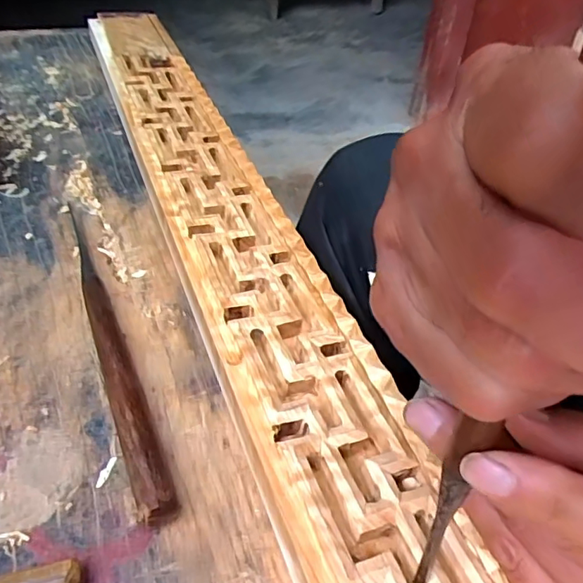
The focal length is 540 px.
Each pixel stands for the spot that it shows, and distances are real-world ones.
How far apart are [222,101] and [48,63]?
1100 mm

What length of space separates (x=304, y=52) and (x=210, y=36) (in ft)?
1.248

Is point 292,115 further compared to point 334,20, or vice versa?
point 334,20

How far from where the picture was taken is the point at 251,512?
9.96 inches

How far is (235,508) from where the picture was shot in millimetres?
254

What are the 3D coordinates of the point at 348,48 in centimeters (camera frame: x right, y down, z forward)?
(23.9, -101.1, 224.4)

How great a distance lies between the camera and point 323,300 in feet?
1.073

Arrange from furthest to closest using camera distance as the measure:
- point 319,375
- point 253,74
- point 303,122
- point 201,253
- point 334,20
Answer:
point 334,20, point 253,74, point 303,122, point 201,253, point 319,375

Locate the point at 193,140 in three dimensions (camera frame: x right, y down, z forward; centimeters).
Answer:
(-8.2, -12.6, 45.1)

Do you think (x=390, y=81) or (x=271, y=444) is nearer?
(x=271, y=444)

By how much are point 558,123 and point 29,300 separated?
0.326m

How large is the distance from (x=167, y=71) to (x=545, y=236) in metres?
0.529

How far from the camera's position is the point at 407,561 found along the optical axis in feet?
0.731

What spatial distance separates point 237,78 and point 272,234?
1626mm

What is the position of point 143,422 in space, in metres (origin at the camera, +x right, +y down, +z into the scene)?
(-0.072, 0.064, 0.262)

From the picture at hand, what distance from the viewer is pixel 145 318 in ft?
1.108

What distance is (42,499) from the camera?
0.250 meters

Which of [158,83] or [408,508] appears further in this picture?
[158,83]

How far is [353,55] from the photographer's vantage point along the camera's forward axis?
2157 millimetres

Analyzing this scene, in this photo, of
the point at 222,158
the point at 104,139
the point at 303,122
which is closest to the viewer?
the point at 222,158

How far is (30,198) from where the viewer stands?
0.421m

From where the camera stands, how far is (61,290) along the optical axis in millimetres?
350

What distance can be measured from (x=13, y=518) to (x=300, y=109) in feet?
5.273
